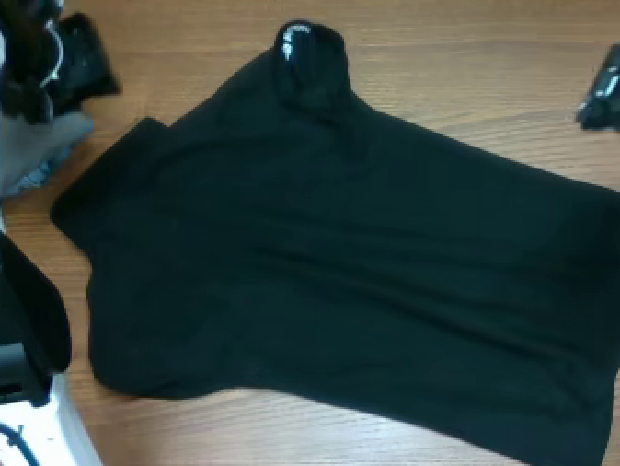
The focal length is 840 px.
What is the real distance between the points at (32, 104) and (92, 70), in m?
0.06
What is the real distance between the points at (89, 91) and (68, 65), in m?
0.03
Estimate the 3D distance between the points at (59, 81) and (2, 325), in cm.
30.1
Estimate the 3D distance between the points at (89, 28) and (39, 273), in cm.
29.5
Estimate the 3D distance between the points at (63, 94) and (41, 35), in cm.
6.4
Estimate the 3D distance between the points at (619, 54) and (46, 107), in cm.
49.2
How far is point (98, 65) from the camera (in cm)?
73.7
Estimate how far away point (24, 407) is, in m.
0.55
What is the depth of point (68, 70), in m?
0.74
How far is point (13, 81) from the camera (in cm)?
70.5
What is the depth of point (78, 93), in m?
0.75
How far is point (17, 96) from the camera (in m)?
0.75
